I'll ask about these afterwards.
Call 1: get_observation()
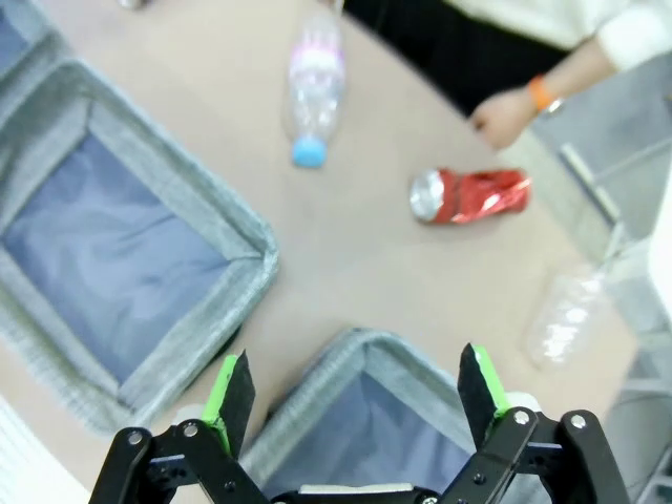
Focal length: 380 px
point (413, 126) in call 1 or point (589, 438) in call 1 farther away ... point (413, 126) in call 1
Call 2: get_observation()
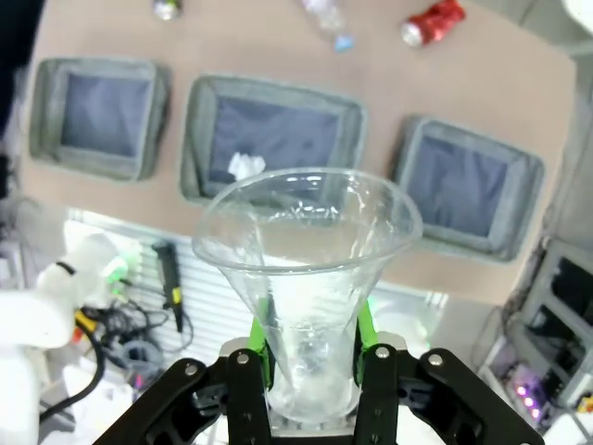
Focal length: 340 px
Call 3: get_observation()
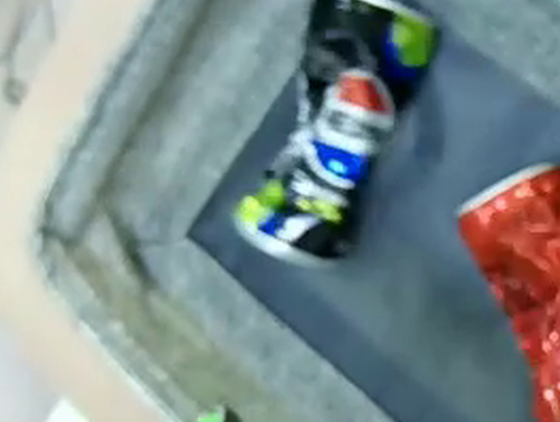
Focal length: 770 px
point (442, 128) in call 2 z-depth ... 55 centimeters
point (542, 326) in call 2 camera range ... 149 centimeters
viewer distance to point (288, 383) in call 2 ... 12 centimeters
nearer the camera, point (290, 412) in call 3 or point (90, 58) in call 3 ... point (290, 412) in call 3
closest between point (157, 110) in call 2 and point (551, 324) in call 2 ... point (157, 110) in call 2
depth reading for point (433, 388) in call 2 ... 9 centimeters
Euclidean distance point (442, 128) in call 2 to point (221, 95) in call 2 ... 40 centimeters
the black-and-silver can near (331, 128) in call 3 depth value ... 31 centimeters
